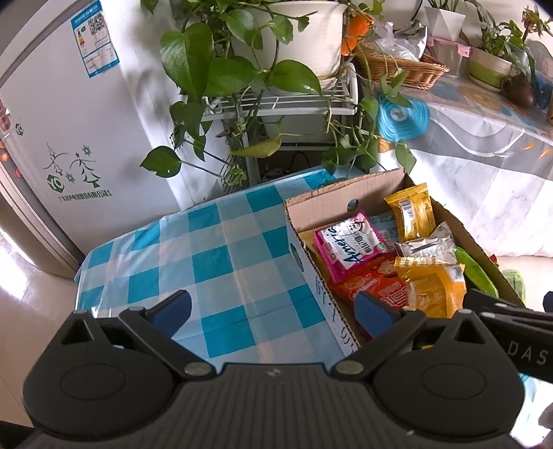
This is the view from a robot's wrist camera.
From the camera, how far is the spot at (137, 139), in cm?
33.6 cm

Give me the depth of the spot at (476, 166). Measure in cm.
39.4 cm

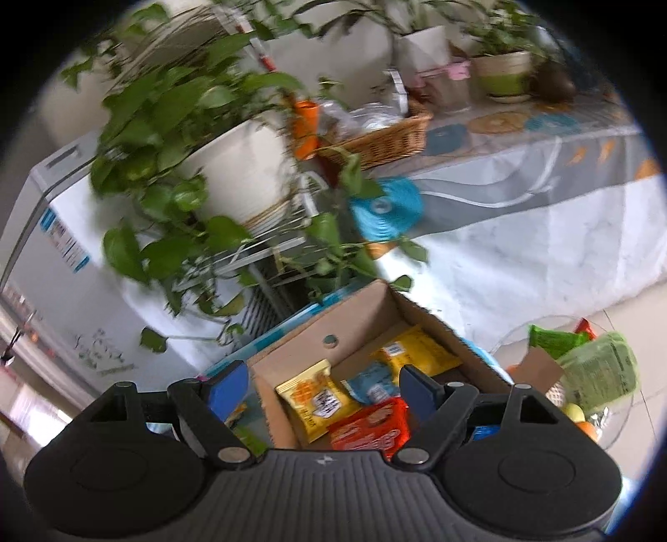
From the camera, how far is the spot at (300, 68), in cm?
57.1 cm

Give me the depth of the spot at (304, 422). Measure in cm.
31.6 cm

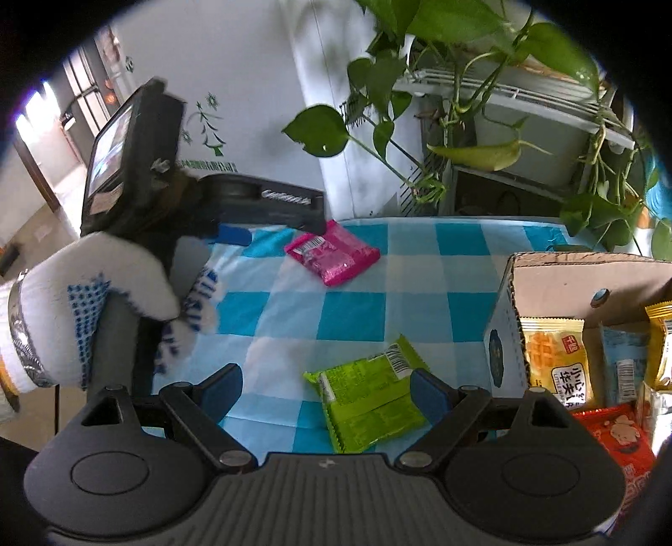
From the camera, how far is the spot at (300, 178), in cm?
34.8 cm

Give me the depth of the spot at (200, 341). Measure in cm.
27.3 cm

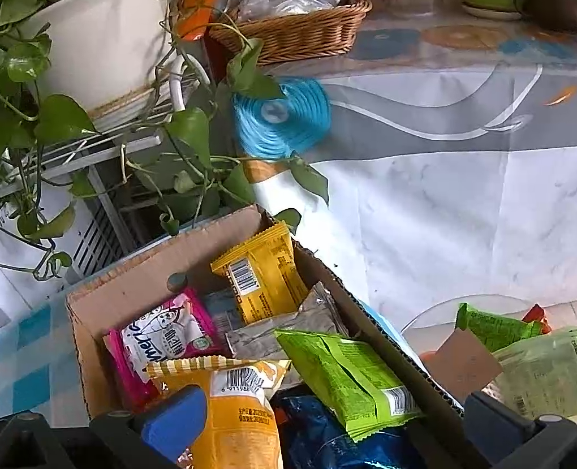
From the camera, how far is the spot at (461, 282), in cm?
57.3 cm

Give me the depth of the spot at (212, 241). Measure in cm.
35.8 cm

